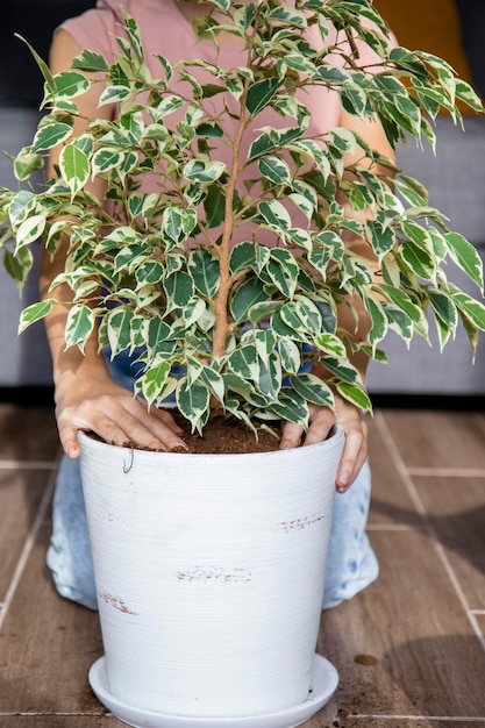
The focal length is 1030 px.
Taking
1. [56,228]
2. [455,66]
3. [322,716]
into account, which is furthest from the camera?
[455,66]

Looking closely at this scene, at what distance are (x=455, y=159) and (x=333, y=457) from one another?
52.9 inches

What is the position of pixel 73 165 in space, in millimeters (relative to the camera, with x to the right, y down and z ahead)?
(-148, -174, 906)

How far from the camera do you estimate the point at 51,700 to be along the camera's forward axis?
1.18 metres

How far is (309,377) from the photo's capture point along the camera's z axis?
1.05 meters

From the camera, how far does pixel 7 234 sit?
105 cm

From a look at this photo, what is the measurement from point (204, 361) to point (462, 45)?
224 centimetres

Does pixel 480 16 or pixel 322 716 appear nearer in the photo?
pixel 322 716

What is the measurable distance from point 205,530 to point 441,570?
2.35ft

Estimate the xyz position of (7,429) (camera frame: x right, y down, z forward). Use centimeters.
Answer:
(-51, 14, 226)

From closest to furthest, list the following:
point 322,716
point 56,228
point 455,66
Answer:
point 56,228
point 322,716
point 455,66

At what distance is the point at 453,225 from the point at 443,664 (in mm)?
1171

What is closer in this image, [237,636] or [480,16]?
[237,636]

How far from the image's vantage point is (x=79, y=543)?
1.45 meters

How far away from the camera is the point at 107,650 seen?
111 cm

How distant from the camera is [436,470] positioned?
206cm

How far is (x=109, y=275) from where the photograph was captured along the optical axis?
3.29 feet

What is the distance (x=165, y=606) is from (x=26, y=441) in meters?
1.22

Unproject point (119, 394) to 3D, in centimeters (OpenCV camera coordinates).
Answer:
(-13, 3, 109)

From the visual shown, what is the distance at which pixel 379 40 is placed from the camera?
953 millimetres

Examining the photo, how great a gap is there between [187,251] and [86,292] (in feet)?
0.37

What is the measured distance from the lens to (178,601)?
102cm

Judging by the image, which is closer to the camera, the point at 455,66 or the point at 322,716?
the point at 322,716
